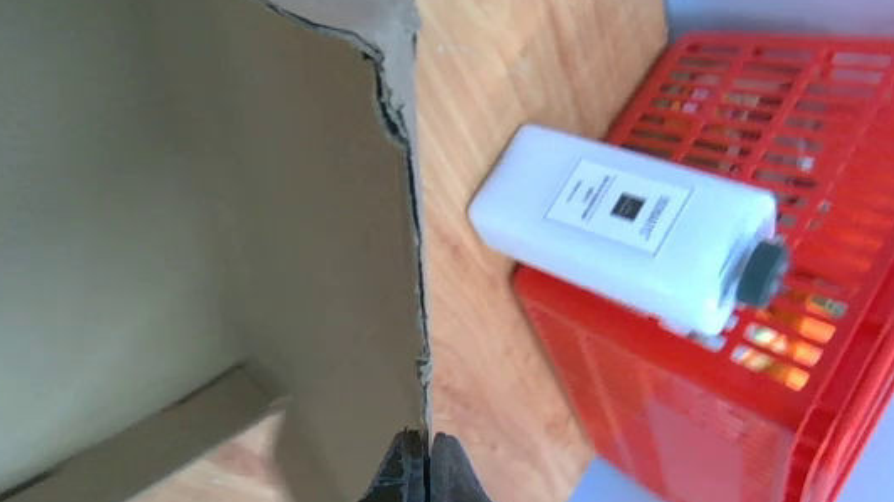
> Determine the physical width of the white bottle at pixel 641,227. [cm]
8.2 cm
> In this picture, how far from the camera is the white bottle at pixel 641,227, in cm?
39.5 cm
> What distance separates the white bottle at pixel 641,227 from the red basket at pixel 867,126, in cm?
18.4 cm
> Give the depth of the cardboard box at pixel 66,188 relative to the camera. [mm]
246 mm
